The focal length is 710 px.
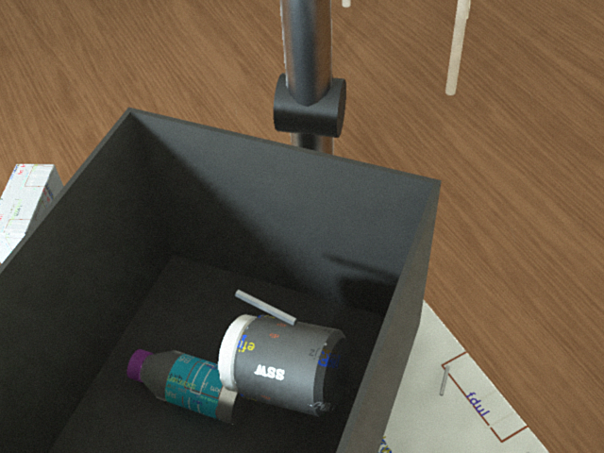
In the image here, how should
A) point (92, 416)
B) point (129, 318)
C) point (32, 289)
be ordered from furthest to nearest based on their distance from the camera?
point (129, 318) → point (92, 416) → point (32, 289)

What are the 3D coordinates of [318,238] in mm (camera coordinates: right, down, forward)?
(16, 12, 708)

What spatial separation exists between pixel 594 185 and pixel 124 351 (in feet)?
4.55

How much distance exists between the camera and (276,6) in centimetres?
234.7

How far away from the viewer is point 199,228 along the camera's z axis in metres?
0.77

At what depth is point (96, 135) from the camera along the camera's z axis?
197.0 centimetres

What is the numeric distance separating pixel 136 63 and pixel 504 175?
1140 mm

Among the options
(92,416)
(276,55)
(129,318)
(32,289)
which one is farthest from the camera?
(276,55)

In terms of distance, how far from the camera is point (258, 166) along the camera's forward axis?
0.66 meters

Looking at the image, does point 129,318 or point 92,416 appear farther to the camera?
point 129,318

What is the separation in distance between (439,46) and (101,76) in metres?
1.02

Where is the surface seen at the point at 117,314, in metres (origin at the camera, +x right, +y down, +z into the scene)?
(-0.192, 0.092, 0.745)

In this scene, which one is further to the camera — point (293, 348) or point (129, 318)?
point (129, 318)

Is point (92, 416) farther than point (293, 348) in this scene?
Yes

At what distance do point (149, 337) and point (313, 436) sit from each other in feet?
0.68

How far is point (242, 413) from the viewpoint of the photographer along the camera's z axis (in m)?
0.70

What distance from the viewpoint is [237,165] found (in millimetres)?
671

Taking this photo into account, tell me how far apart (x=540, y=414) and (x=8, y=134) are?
1543mm

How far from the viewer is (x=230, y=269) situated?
81.2cm

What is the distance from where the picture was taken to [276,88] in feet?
2.27

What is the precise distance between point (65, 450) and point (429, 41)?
1.80 meters

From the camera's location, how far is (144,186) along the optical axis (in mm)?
732

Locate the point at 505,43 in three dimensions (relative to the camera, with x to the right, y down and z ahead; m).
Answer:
(0.617, -0.554, 2.163)
